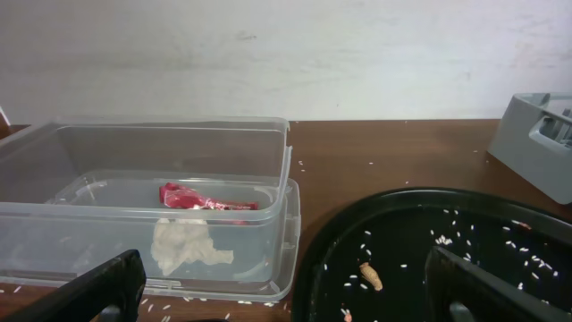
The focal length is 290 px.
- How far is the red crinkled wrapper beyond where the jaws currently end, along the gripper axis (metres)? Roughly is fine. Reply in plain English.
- Still 0.24 metres.
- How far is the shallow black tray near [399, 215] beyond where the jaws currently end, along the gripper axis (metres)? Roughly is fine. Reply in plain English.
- Still 0.23 metres.
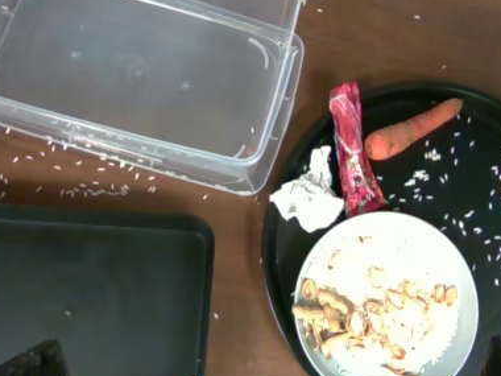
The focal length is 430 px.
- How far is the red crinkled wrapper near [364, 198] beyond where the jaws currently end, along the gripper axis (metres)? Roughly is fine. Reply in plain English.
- Still 0.33 metres.
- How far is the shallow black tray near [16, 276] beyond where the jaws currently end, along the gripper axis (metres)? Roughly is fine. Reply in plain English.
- Still 0.26 metres.
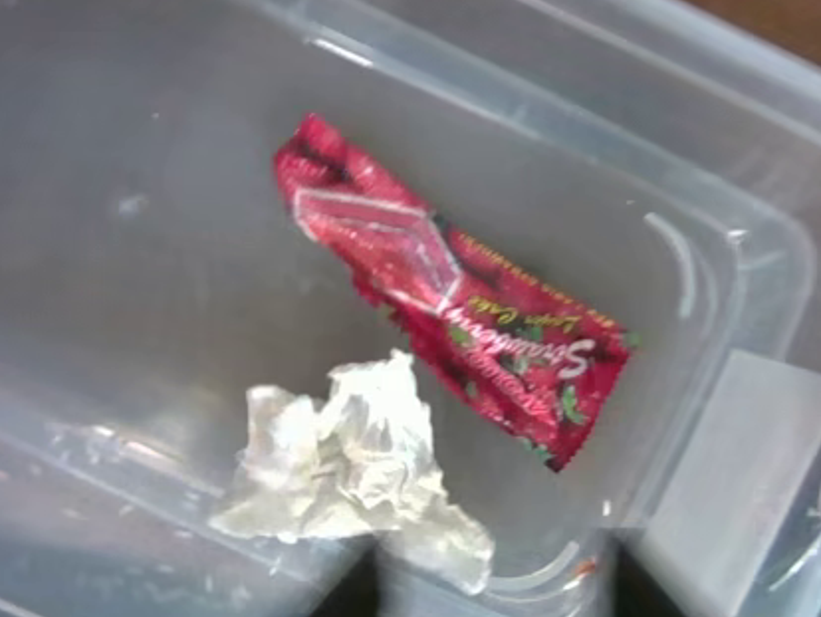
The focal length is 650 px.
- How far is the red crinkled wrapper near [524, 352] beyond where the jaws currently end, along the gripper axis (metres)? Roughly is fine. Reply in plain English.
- Still 0.12 metres.
